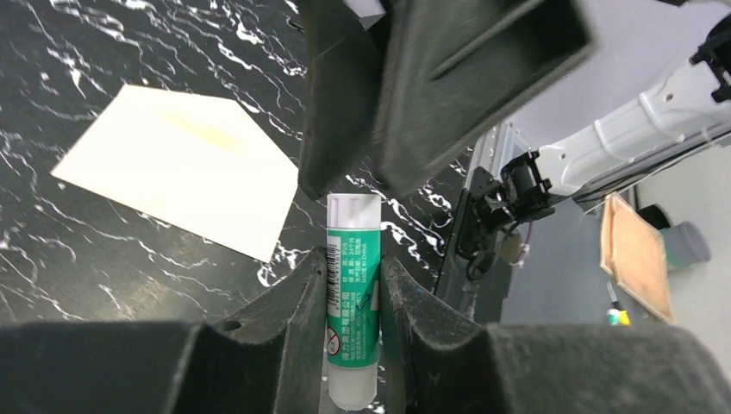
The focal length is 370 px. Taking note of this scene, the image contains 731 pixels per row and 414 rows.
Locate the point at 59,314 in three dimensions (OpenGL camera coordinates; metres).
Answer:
(-0.247, -0.086, -0.303)

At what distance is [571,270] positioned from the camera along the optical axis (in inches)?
27.68

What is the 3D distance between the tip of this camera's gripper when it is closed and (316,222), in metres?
0.319

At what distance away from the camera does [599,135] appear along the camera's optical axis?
442 mm

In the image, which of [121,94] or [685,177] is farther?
[685,177]

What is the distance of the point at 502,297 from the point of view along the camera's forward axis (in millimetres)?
574

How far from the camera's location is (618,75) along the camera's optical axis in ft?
2.176

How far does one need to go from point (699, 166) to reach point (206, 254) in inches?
130.51

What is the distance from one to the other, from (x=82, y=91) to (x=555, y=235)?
776 millimetres

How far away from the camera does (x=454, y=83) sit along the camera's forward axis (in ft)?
0.371

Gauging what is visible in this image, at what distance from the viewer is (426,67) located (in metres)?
0.108

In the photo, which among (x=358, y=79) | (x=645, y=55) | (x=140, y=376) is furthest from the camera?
(x=645, y=55)

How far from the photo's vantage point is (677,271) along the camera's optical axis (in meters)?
2.274

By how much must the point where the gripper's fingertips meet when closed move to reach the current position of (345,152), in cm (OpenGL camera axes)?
(-0.4, 4.5, -2.5)

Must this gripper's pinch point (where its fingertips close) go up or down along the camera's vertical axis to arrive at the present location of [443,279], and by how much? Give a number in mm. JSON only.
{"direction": "down", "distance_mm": 81}

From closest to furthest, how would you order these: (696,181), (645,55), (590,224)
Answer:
1. (645,55)
2. (590,224)
3. (696,181)

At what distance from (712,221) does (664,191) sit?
0.414 metres

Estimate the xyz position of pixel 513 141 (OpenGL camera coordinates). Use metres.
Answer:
(0.330, 0.146, -0.792)

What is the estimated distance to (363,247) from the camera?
12.7 cm

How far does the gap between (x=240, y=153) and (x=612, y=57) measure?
65.1 cm

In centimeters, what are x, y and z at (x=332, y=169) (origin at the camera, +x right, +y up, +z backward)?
(-1.2, 1.9, -17.4)

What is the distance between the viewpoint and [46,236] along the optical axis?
32.1 centimetres

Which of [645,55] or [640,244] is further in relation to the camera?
[640,244]

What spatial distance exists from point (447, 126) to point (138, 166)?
373mm

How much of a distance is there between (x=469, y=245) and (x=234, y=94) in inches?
15.79

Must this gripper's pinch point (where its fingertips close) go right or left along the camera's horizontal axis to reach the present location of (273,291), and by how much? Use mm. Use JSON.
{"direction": "left", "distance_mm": 20}

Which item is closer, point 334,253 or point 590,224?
point 334,253
